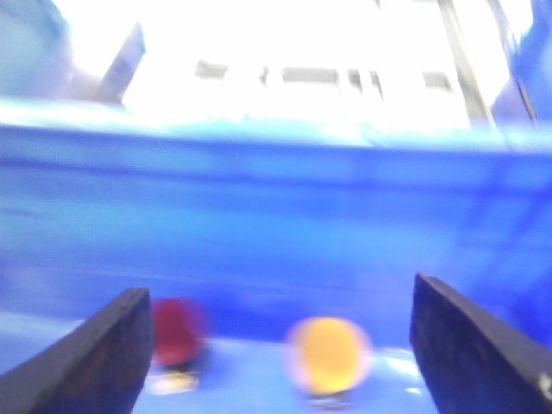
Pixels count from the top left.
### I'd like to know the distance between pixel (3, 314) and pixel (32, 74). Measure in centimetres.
About 23.4 cm.

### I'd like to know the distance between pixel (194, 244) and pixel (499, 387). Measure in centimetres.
About 24.3 cm.

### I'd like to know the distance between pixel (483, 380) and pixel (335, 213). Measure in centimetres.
About 17.6 cm.

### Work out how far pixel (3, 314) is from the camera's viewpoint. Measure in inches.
Estimated at 12.6 in.

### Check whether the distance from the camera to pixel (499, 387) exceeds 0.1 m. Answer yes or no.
no

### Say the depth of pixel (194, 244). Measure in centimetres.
Approximately 29.7 cm.

